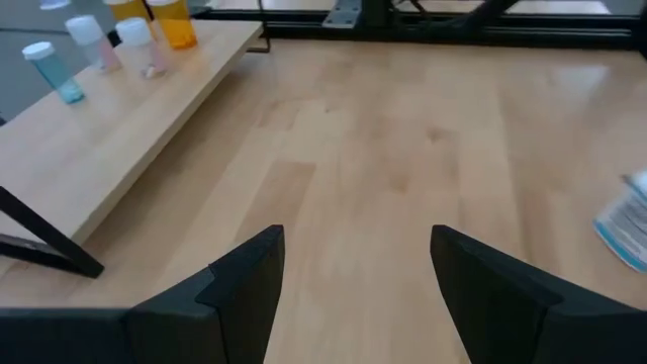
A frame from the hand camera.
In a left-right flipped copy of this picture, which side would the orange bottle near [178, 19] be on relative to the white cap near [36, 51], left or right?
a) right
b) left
b
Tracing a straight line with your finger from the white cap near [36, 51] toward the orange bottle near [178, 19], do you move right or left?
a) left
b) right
b
